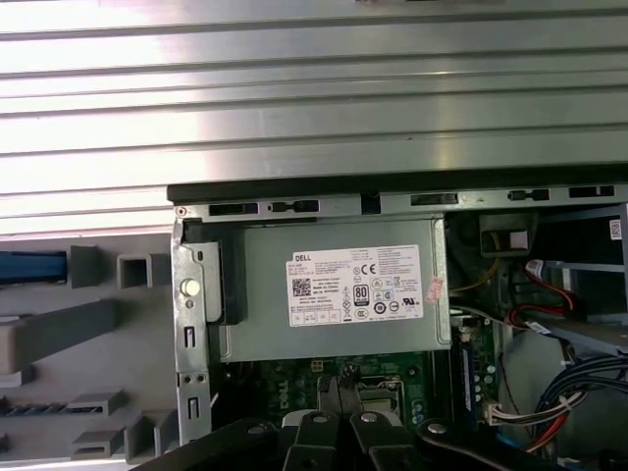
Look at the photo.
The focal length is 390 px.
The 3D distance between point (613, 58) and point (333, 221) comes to 15.1 inches.
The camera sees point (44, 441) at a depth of 14.2 inches.
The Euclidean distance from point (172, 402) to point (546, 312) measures 13.5 inches.
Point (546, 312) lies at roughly 12.3 inches from the camera.
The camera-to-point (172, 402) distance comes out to 14.5 inches.
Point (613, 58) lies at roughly 15.5 inches from the camera.
